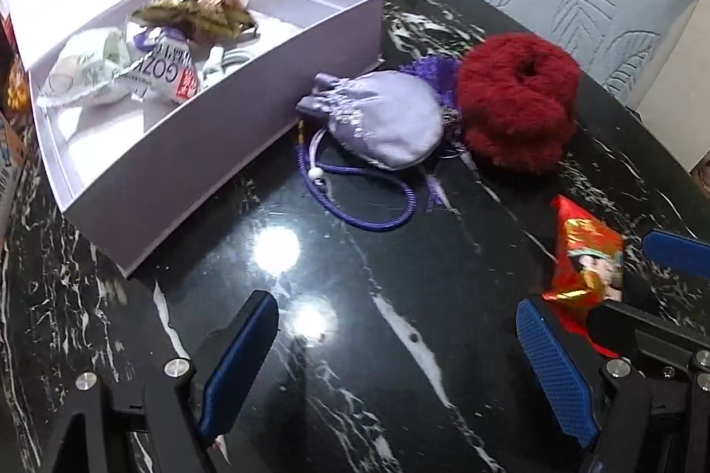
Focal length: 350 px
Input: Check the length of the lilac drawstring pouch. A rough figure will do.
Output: ~74 mm.
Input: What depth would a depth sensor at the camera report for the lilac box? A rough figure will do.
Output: ~119 mm.
